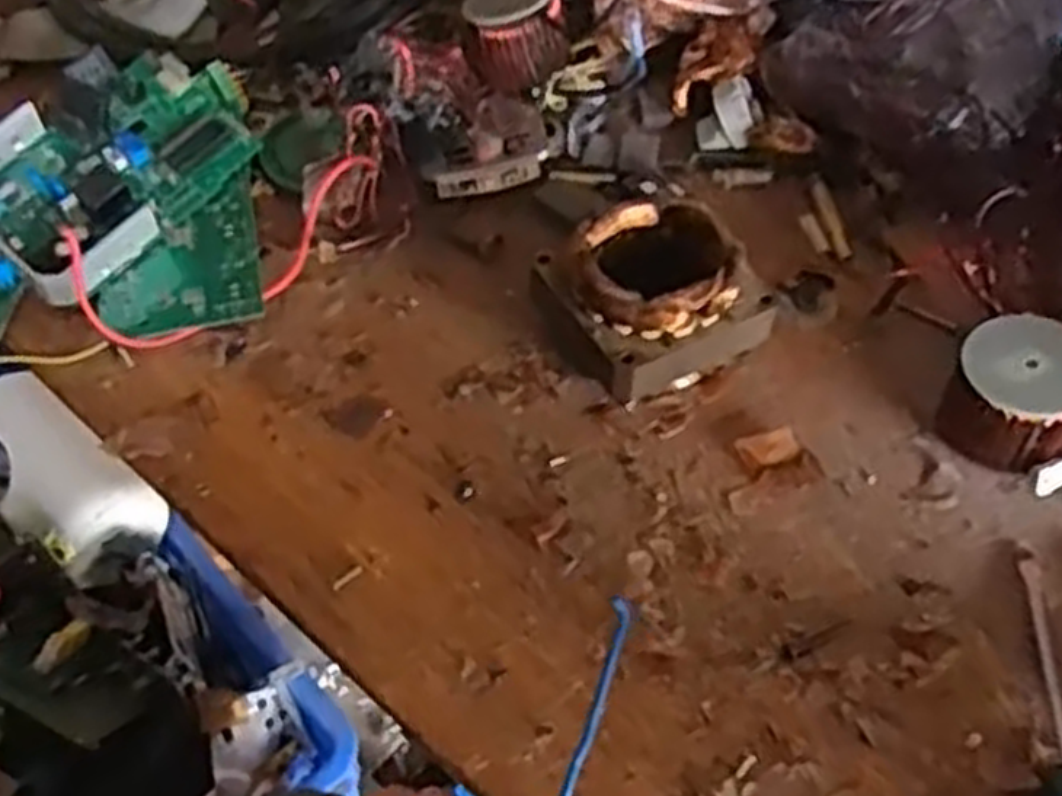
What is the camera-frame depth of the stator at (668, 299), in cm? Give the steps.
Edge pixels: (565, 354), (738, 241)
True span parallel to the image plane: about 9.1 cm
Span in pixels = sqrt((738 - 565)^2 + (354 - 241)^2) = 207 px
Focal length: about 1160 px
Distance from the camera = focal length * true span / span in pixels = 1160 * 9.1 / 207 = 51.0 cm
